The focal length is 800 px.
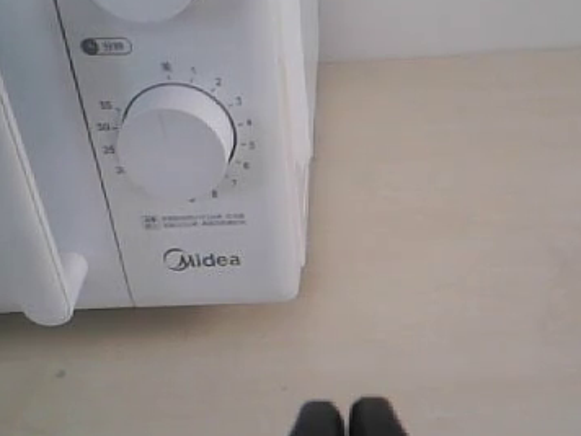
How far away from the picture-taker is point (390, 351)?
0.387 meters

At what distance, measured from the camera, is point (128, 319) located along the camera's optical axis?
16.77 inches

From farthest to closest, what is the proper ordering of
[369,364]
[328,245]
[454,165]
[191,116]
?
[454,165] → [328,245] → [369,364] → [191,116]

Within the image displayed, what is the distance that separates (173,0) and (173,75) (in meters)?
0.040

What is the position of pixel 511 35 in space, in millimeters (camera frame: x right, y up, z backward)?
(185, 153, -669)

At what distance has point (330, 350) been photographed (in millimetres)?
392

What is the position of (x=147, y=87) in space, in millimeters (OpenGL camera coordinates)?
(-57, 53, -333)

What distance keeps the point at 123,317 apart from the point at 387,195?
0.183 meters

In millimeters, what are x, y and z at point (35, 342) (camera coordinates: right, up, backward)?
(-129, -63, -417)

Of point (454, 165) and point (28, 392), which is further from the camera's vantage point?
point (454, 165)

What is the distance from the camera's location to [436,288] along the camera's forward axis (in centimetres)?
42.4

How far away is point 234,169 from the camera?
35.3cm

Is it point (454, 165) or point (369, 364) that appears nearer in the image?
point (369, 364)

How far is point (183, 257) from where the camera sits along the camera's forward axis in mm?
382

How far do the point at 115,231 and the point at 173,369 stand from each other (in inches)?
2.85

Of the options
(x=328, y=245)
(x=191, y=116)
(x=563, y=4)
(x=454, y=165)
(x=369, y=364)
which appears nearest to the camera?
(x=191, y=116)

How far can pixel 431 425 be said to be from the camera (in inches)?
13.57

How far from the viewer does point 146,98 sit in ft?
1.088

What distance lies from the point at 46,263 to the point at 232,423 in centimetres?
10.7

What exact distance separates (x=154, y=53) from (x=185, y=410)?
158 mm

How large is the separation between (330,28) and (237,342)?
357 mm

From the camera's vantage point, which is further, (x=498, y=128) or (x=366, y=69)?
(x=366, y=69)

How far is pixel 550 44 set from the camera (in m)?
0.672
